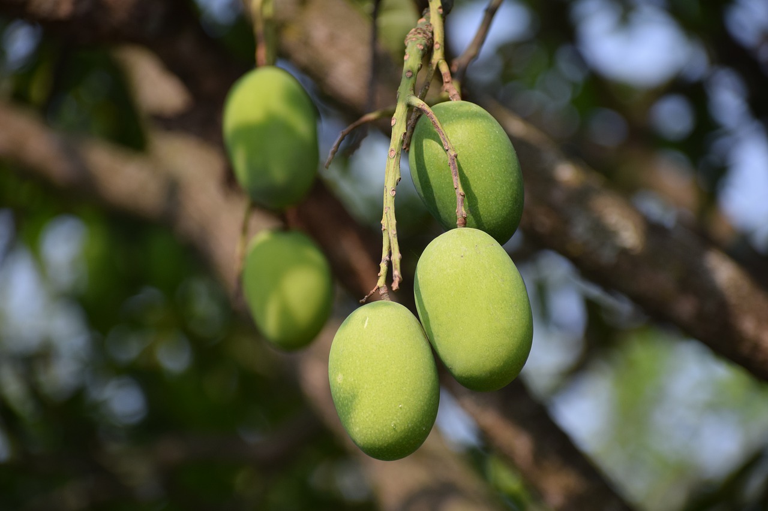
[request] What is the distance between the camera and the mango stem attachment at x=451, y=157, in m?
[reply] 0.649
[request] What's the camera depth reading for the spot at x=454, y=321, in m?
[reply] 0.664
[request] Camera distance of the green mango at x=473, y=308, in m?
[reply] 0.660
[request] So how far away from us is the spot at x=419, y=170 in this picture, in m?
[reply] 0.717
